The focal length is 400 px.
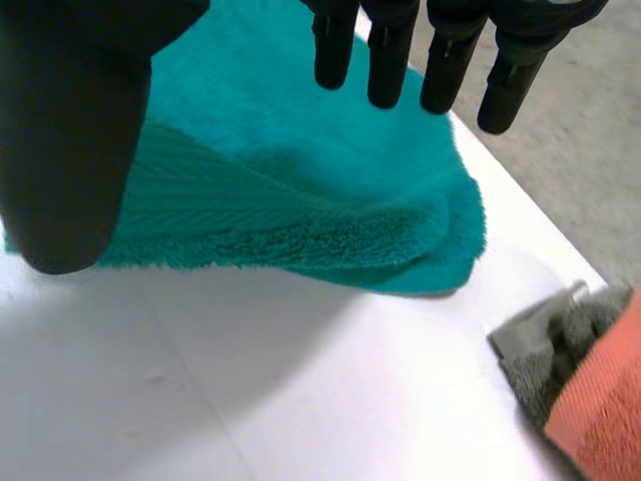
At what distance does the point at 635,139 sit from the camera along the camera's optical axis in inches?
18.37

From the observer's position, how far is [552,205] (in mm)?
529

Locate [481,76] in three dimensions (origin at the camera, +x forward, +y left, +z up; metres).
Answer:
(0.545, -0.228, 0.223)

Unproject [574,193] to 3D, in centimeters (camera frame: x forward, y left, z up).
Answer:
(51.3, -33.8, 5.7)

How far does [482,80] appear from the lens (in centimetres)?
54.4

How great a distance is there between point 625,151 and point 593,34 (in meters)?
0.14

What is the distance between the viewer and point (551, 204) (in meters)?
0.53

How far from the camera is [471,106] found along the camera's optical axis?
1.837 feet

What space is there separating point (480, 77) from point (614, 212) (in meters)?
0.25

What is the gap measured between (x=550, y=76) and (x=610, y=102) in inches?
2.99

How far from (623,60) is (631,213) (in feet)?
0.60

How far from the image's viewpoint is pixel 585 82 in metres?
0.48

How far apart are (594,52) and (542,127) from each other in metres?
0.10

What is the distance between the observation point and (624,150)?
18.68 inches

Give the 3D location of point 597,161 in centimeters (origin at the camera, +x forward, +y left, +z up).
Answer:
(49.2, -35.3, 9.5)

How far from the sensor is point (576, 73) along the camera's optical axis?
48.4cm

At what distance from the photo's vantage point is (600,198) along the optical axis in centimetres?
49.8
